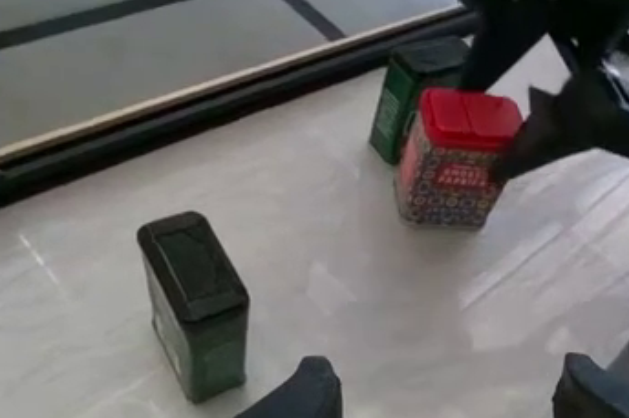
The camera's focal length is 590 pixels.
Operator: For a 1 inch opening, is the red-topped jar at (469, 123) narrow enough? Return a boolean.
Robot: False
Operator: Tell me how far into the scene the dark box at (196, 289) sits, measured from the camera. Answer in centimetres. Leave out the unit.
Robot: 24.9
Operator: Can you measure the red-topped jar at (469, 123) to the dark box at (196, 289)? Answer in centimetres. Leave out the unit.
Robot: 19.5
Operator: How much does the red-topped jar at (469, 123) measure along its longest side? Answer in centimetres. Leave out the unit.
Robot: 9.1
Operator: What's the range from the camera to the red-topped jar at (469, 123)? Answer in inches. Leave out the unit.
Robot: 14.0
